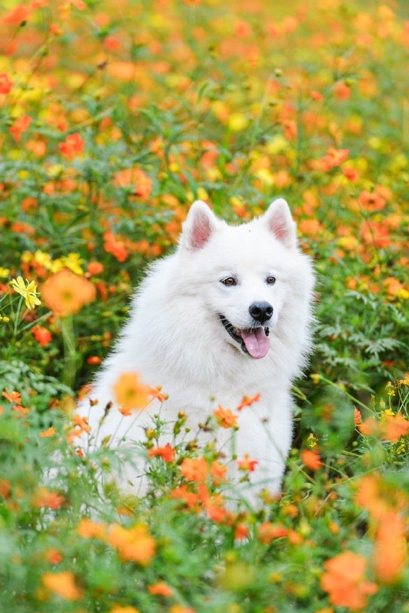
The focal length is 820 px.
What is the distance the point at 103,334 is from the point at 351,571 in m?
2.80

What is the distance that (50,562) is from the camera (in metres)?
2.15

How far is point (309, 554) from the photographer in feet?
6.91

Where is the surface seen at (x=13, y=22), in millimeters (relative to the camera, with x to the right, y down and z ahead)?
(-1048, -1556, 4515)

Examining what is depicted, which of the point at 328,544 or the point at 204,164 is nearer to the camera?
the point at 328,544

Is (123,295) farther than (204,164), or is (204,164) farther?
(204,164)

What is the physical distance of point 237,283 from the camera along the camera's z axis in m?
3.51

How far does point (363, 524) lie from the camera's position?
3622 mm

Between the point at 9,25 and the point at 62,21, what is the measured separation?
12.3 feet

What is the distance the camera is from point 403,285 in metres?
4.24

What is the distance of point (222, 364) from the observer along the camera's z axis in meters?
3.50

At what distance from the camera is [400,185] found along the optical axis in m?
5.23

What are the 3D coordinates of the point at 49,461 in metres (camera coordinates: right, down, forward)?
(-0.44, 0.45, 2.32)

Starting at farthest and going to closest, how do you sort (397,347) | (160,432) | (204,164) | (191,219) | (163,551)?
1. (204,164)
2. (397,347)
3. (191,219)
4. (160,432)
5. (163,551)

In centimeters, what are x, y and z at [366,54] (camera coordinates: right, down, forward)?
(128, -201, 659)

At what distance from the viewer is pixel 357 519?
258 cm

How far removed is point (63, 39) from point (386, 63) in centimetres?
282

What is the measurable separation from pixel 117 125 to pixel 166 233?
2.46 feet

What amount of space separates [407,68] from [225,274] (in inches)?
191

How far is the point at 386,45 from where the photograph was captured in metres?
7.17

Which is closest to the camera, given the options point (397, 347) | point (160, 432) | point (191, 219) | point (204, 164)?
point (160, 432)

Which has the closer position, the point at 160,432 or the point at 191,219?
the point at 160,432

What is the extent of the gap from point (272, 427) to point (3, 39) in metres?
6.09
